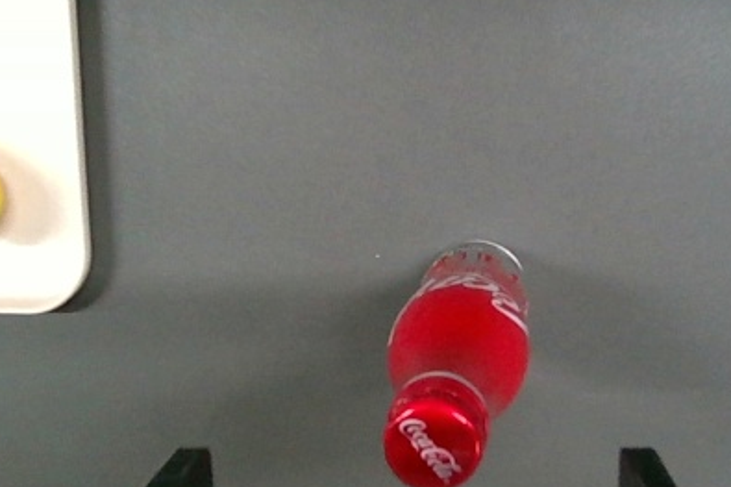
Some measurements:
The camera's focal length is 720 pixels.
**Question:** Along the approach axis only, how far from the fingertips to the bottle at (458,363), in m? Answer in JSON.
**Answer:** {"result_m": 0.062}

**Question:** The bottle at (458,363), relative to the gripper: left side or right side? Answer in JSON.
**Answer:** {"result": "right"}

